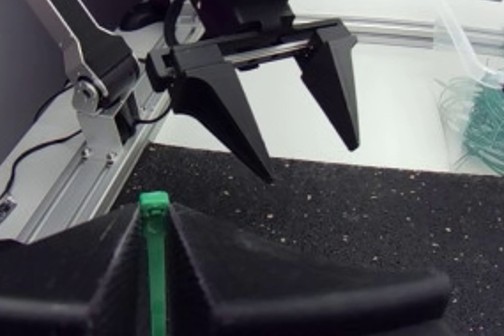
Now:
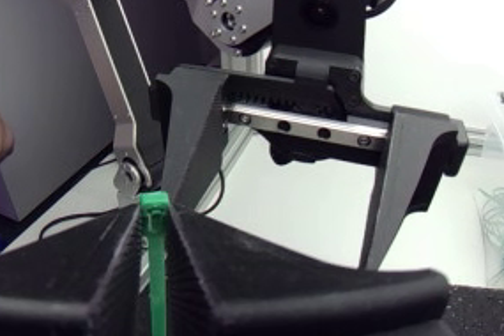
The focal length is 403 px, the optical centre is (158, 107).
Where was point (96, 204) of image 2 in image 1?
[61, 131]
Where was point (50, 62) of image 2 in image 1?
[4, 5]
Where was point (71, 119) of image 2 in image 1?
[33, 57]
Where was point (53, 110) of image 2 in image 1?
[14, 51]
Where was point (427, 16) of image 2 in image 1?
out of view
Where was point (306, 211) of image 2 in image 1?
[263, 110]
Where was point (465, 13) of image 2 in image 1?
out of view
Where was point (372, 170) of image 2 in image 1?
hidden
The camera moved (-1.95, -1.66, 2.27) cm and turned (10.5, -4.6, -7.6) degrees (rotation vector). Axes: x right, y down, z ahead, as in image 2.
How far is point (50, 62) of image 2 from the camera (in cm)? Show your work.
In image 1: (4, 5)
Lens distortion: too large to triangulate
Depth by eye: about 174.3 cm
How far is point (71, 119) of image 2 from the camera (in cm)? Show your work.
In image 1: (33, 57)
Lens distortion: small
With the camera's turn undone = (33, 57) rotated by (-10.5, 4.6, 7.6) degrees = (71, 118)
Parallax in y = 118 - 119 = -1 px, too small to triangulate
Depth by eye: about 191.1 cm
